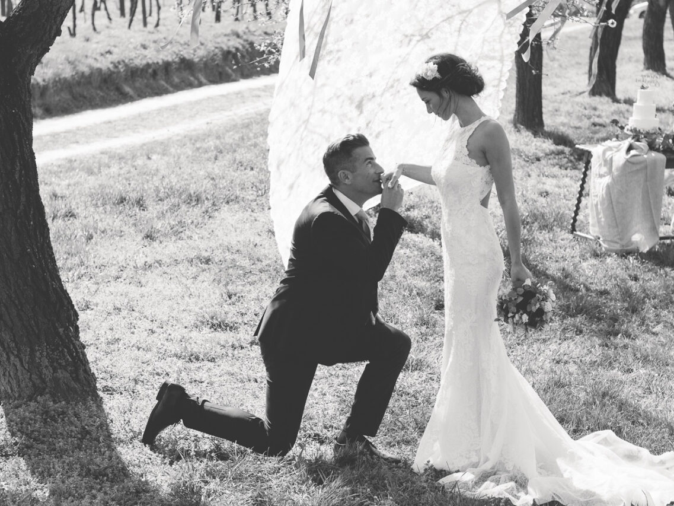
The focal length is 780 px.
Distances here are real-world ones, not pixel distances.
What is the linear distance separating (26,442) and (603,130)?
12044mm

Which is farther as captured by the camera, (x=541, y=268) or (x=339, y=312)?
(x=541, y=268)

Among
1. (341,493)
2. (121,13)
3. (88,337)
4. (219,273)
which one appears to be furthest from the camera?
(121,13)

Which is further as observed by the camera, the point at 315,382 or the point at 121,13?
the point at 121,13

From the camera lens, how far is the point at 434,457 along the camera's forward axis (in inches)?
171

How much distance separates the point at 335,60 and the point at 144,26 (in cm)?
2330

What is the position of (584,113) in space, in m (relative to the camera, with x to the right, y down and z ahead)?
(4.94, -2.79, 15.54)

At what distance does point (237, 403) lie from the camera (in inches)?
197

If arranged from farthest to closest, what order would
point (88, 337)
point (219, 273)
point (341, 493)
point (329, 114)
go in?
point (219, 273), point (88, 337), point (329, 114), point (341, 493)

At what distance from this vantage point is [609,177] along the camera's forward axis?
26.7ft

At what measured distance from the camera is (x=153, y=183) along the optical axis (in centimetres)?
1030

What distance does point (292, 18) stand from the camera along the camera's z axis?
4.37 metres

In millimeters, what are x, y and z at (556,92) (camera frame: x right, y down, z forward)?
(5343, -3902, 18954)

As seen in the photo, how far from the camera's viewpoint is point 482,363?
14.0 feet

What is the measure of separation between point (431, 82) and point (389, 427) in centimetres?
212

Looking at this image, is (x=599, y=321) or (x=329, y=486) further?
(x=599, y=321)

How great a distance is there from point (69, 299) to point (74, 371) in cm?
43

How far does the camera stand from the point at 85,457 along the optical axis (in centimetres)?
420

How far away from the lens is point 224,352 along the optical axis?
5787 mm

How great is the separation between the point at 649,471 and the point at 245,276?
13.7 ft

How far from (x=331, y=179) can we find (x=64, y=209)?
590cm

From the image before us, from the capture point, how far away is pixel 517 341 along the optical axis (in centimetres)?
616

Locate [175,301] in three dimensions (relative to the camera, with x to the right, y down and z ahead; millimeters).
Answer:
(-1392, 415, 6775)
